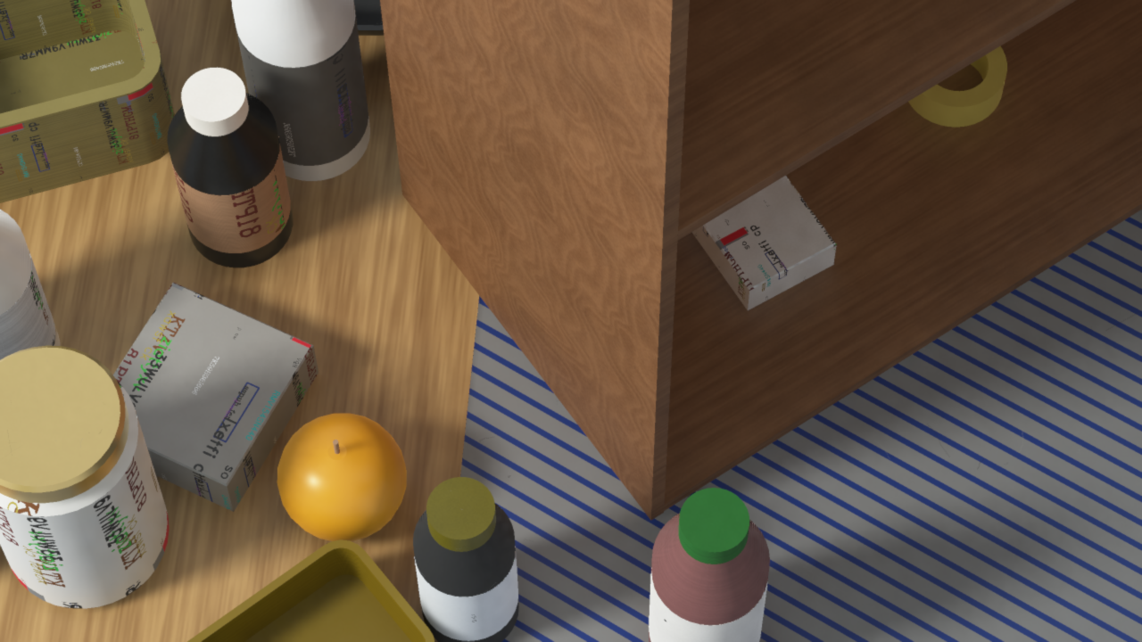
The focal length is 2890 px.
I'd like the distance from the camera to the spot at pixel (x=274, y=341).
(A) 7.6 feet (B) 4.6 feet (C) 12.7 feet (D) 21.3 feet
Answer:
(B)
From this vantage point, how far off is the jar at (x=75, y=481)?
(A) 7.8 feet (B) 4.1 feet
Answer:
(B)
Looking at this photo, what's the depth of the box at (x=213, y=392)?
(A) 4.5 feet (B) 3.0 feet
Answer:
(A)
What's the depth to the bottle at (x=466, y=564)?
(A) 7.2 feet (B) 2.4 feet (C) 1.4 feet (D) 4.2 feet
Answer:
(D)
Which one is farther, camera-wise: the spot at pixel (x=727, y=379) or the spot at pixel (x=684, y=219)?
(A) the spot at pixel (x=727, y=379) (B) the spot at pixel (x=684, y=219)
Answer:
(A)
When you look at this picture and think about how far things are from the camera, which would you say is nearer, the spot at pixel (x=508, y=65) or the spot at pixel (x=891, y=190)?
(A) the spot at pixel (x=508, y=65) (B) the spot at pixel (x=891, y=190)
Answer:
(A)
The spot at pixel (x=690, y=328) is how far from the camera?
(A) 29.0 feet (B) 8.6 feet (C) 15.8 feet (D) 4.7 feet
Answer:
(D)
